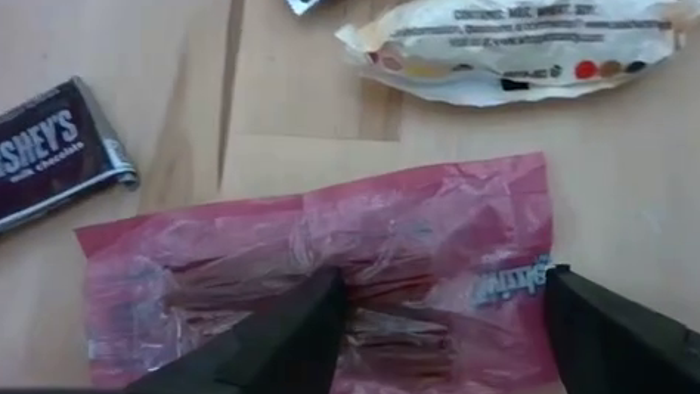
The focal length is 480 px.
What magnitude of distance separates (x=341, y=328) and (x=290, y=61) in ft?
0.220

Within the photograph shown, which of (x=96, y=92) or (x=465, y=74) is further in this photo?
(x=96, y=92)

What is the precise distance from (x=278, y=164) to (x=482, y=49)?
0.181 ft

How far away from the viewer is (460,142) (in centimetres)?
11.4

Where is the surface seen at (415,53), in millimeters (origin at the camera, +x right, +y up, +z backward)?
(15, 31, -105)

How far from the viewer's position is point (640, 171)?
0.107 m

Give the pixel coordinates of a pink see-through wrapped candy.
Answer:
(393,292)

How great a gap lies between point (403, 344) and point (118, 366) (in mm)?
64

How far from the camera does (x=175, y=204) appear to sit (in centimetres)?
12.2

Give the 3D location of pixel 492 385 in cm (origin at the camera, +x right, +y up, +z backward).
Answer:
(3.1, -4.1, -10.1)

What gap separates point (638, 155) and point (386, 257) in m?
0.065

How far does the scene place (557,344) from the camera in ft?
0.308

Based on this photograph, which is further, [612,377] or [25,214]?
[25,214]

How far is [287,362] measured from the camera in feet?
0.238

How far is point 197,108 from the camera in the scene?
12.5 cm

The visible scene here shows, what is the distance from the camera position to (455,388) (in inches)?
4.02

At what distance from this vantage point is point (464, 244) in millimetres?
102

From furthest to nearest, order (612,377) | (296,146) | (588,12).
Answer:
1. (296,146)
2. (588,12)
3. (612,377)
